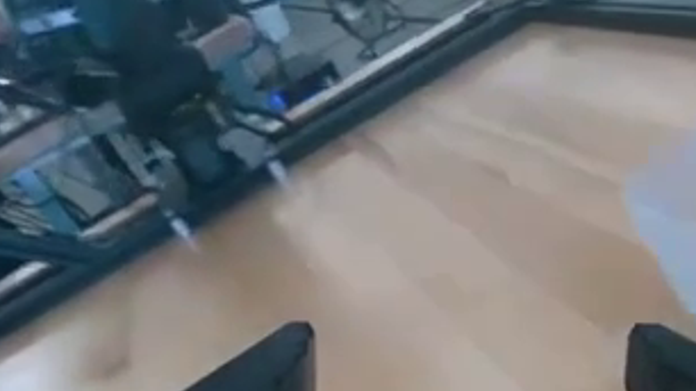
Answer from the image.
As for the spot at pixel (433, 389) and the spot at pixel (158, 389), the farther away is the spot at pixel (158, 389).
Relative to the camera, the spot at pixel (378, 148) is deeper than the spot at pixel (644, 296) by 341 mm.
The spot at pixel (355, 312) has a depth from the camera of 439 mm.
